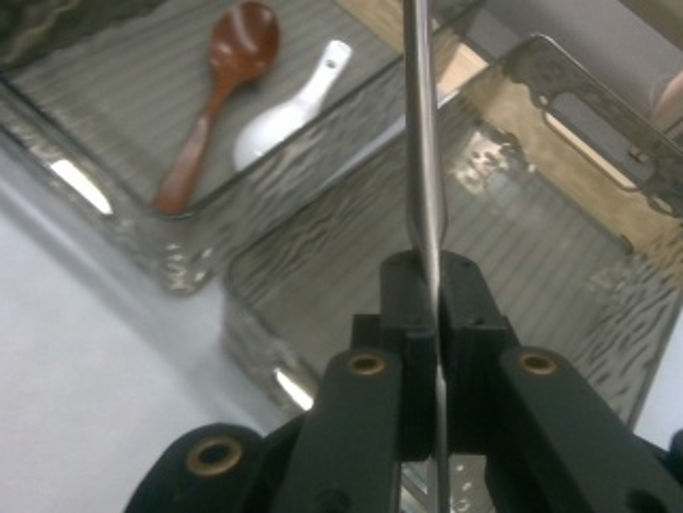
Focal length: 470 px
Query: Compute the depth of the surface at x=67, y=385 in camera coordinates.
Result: Estimated at 20.5cm.
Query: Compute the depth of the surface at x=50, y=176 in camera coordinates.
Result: Estimated at 22.3cm.
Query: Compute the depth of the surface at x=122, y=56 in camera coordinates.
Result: Estimated at 28.7cm.
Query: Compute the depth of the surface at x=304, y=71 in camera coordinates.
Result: Estimated at 31.9cm.
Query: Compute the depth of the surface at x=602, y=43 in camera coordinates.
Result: Estimated at 146.6cm.
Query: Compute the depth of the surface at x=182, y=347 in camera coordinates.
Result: Estimated at 22.2cm.
